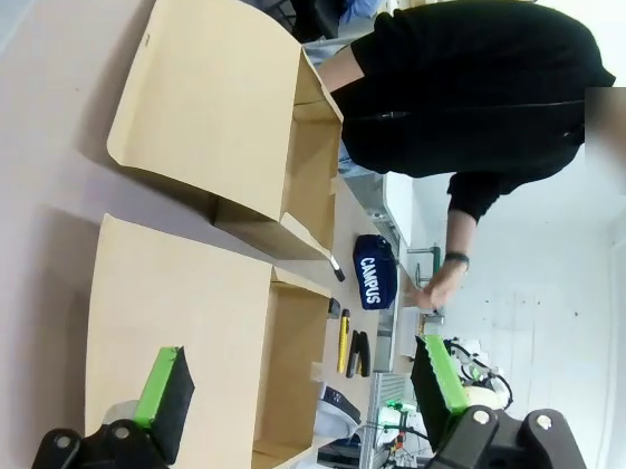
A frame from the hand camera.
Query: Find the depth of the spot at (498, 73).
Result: 66.4 cm
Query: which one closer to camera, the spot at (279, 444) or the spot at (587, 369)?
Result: The spot at (279, 444)
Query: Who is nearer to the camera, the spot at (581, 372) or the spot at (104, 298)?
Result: The spot at (104, 298)
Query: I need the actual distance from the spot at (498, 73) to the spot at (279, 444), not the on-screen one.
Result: 73.1 cm
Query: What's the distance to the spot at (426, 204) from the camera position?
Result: 365.5 cm
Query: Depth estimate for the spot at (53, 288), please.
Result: 26.1 cm
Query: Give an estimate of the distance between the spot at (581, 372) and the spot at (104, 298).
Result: 413.3 cm
